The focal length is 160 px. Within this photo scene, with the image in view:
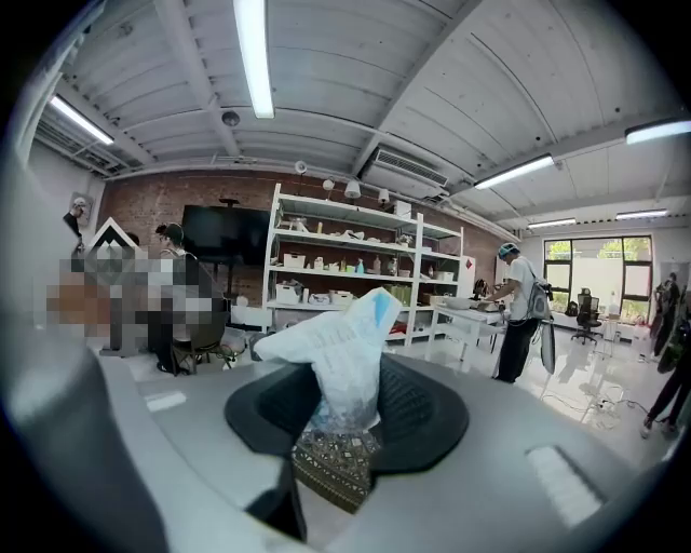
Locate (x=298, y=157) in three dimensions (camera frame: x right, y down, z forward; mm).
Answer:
(-847, -1952, 2332)

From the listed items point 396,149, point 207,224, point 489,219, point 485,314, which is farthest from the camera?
point 489,219

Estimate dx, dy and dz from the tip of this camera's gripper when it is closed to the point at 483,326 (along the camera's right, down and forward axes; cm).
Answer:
(117.0, 41.3, 102.5)

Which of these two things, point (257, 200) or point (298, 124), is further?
point (257, 200)

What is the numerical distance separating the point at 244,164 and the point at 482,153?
11.467 ft

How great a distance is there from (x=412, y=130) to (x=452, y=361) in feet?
9.867

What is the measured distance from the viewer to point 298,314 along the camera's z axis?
7.778 feet

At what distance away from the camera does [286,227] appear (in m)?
1.856

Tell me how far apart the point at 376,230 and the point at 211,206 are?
245.8cm

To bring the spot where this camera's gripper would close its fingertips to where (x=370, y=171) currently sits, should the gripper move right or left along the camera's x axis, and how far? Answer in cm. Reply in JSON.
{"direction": "right", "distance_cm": 33.5}

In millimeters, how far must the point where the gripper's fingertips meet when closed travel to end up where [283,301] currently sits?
1807

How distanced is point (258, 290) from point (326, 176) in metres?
2.056

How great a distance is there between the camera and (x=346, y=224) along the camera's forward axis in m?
2.529

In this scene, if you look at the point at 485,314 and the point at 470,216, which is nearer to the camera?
the point at 485,314

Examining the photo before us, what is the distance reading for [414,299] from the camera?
7.254 feet

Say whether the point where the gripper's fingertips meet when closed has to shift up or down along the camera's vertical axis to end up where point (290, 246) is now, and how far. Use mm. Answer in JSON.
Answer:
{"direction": "up", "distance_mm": 443}

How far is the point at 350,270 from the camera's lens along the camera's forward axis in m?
2.043

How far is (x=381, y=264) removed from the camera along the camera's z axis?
2.734m

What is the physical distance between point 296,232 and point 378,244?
3.339 feet

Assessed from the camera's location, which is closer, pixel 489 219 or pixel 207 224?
pixel 207 224

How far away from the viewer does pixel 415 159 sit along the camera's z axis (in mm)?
2126

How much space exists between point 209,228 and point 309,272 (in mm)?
1413

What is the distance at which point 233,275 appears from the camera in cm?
213.7

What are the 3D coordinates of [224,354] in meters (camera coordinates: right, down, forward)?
(-1.018, 0.669, 1.049)

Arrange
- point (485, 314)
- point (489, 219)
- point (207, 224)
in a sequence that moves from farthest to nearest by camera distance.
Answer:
point (489, 219)
point (207, 224)
point (485, 314)

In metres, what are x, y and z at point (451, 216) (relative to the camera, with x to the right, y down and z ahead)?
(2.323, -1.273, 3.198)

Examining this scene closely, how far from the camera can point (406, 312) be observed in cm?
279.7
